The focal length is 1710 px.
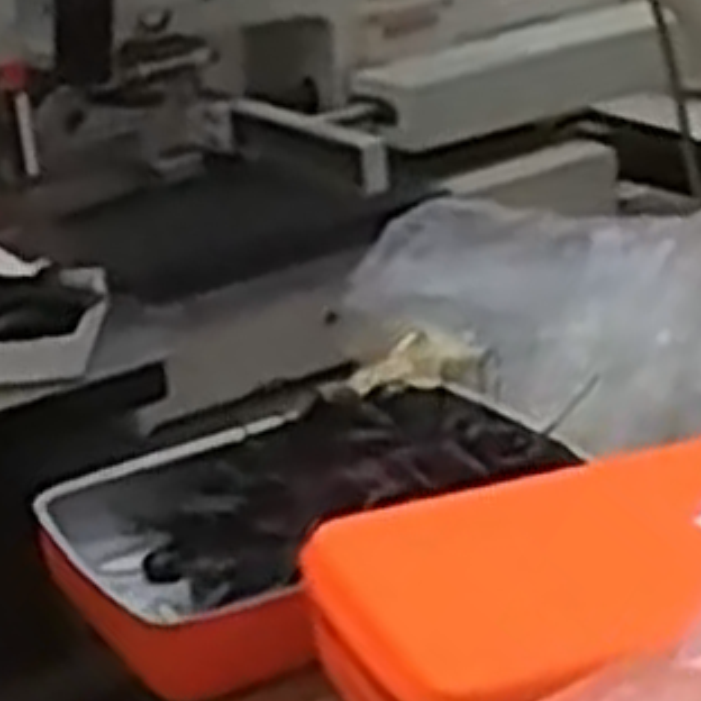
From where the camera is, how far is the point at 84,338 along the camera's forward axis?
1.06m

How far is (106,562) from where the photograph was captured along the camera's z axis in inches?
36.36

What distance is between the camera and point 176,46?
1.40 m

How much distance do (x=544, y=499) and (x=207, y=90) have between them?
67.6 cm

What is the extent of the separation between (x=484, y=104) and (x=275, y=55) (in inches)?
7.63

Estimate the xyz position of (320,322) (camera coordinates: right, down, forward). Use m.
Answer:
(-0.022, -0.020, 1.212)

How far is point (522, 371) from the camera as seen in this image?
1.00 meters

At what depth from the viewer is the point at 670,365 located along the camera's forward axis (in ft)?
3.07

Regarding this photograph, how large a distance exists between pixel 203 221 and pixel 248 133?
0.259 feet

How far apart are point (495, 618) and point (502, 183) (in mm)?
635

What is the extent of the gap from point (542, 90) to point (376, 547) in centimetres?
71.4

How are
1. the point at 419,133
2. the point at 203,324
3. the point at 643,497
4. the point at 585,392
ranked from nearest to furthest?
the point at 643,497
the point at 585,392
the point at 203,324
the point at 419,133

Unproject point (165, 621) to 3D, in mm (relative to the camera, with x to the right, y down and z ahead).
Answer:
(-87, 127, 790)

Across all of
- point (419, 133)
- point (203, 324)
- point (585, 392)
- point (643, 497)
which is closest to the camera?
point (643, 497)

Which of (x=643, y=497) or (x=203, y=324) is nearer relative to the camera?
(x=643, y=497)

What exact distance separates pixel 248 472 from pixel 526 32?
26.04 inches

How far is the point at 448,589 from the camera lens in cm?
81.9

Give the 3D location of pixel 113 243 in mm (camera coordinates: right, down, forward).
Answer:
(-193, -87, 1376)

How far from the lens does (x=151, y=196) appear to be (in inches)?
56.07

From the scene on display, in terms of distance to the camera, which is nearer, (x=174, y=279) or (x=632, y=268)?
(x=632, y=268)

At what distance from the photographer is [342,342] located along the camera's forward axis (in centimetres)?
123.1

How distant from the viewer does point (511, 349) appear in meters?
1.02

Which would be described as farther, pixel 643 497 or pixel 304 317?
pixel 304 317
